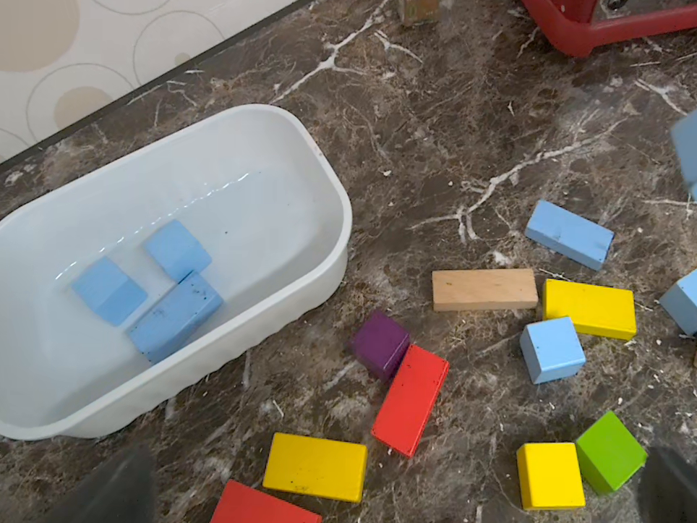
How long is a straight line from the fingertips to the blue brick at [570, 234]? Roughly 308 mm.
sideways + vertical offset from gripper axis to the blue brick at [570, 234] Right by 131 mm and down by 105 mm.
